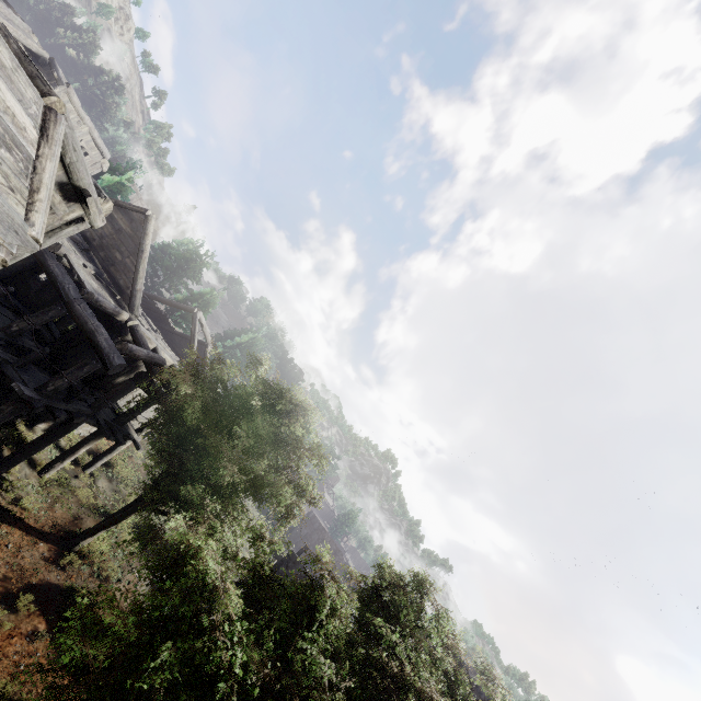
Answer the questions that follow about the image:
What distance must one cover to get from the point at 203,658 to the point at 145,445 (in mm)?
21360

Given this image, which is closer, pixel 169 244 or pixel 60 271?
pixel 60 271

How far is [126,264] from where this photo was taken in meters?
15.2

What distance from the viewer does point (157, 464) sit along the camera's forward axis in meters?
10.8

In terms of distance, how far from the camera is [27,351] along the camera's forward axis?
11688 mm

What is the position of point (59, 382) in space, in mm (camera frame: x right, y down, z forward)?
(-8861, 985, 10680)

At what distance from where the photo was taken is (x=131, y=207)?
53.2 ft

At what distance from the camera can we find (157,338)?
1875 cm

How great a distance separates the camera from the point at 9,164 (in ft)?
15.2

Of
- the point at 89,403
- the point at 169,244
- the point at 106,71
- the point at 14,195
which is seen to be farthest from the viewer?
the point at 106,71

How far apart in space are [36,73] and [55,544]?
1343cm

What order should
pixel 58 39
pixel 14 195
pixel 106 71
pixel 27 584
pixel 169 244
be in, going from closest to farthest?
pixel 14 195
pixel 27 584
pixel 169 244
pixel 58 39
pixel 106 71

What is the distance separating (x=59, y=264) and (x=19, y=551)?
931 centimetres

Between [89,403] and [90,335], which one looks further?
[89,403]

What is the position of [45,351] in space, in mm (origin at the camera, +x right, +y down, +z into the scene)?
(-9499, 17, 10914)

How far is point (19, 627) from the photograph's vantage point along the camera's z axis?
9.16 meters

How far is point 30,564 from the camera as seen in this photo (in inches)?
419

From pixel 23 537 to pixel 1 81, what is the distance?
12.9 m

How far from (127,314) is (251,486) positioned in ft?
27.7

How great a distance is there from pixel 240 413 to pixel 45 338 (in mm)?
7859

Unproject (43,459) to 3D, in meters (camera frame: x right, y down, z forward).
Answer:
(-12.44, 4.41, 14.19)

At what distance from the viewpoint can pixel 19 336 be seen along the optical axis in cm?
1160
